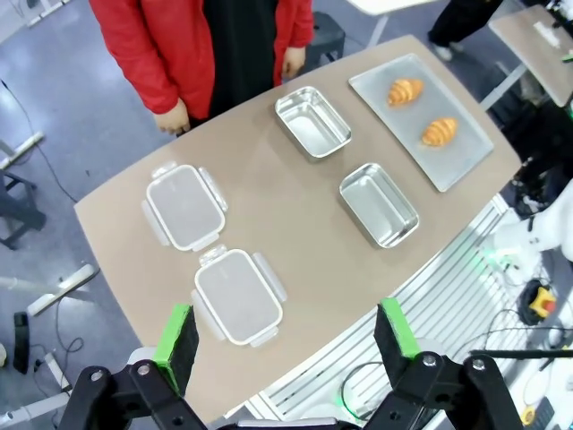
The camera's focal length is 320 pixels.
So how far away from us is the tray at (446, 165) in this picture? 81.9 cm from the camera.
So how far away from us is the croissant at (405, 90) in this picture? 82.5 cm from the camera.
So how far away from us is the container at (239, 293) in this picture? 67.0 cm from the camera.
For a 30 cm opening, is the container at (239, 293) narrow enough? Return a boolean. True
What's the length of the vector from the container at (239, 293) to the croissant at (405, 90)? Roughly 69.5 cm in a straight line.
